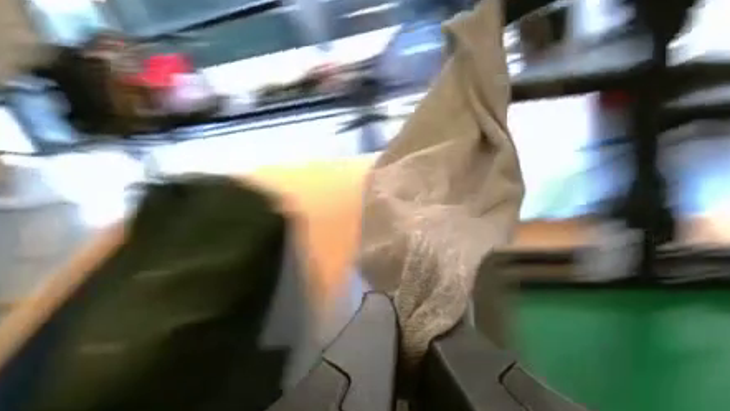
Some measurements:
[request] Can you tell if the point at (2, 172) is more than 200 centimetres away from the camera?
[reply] yes
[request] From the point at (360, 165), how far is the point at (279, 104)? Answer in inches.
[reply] approx 40.6 inches
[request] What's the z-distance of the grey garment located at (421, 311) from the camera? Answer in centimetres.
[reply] It's 9.3 centimetres away.
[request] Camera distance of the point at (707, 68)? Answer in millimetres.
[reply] Close to 1063 millimetres.
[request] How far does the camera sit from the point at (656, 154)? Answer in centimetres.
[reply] The point at (656, 154) sits about 66.1 centimetres away.
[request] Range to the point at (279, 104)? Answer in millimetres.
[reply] It's about 2194 millimetres away.
